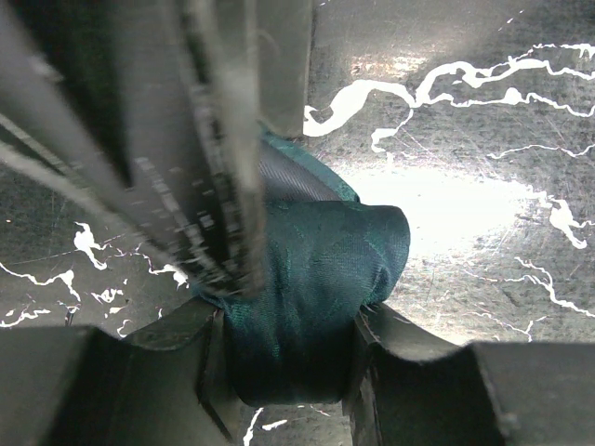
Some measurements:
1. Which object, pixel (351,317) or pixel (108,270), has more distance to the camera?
pixel (108,270)
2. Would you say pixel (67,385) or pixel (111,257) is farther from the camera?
pixel (111,257)
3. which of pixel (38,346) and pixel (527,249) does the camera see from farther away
pixel (527,249)
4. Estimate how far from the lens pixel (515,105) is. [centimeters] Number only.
15.6
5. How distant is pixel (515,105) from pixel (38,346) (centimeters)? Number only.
18.1
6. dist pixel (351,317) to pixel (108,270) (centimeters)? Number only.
12.0
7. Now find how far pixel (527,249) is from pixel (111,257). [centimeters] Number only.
18.3
